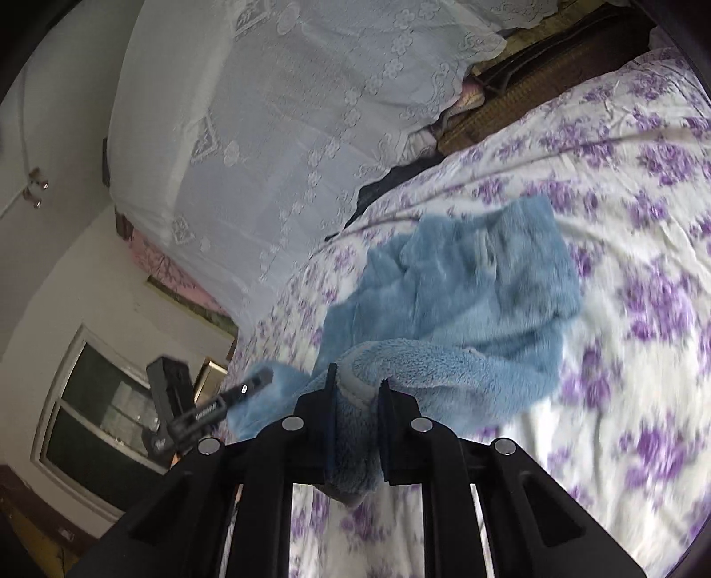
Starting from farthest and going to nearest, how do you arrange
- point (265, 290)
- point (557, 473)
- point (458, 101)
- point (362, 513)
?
point (265, 290) → point (458, 101) → point (362, 513) → point (557, 473)

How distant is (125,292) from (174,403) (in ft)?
6.04

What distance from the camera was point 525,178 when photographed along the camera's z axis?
0.816 feet

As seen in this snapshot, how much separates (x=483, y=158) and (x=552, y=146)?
115 millimetres

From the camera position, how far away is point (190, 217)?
87.0 centimetres

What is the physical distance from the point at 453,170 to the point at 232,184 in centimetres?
69.3

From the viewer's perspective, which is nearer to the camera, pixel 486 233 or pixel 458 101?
pixel 486 233

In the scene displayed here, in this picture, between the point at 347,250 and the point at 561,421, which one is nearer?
the point at 561,421

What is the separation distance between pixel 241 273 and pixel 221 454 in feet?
3.59

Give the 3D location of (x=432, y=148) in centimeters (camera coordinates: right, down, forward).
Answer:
(17.5, -35.4, 54.8)

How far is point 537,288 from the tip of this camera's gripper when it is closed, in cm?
15.0

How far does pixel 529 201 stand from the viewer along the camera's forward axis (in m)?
0.21

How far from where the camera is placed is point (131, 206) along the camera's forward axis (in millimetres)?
889

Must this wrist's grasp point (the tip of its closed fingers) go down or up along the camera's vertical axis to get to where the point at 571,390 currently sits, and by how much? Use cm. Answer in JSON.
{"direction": "down", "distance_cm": 2.4}

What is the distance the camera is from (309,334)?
21.83 inches

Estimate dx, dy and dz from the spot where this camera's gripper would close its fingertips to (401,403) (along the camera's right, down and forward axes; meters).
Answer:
(0.014, -0.001, -0.040)

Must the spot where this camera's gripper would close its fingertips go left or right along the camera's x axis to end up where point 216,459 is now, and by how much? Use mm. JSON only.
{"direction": "left", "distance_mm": 40}

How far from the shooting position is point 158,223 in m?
0.93

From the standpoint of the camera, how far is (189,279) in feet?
4.89

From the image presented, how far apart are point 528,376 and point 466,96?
0.56 m

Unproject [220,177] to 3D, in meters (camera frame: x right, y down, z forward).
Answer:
(-0.442, -0.397, 0.735)

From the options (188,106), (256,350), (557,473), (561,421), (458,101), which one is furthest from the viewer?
(256,350)

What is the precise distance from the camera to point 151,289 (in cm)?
153.1

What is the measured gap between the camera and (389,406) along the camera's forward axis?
88mm

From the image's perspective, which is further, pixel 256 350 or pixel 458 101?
pixel 256 350

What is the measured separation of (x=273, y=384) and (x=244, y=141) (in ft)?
2.25

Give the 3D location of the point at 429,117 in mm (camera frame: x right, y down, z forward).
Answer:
(153, -390, 472)
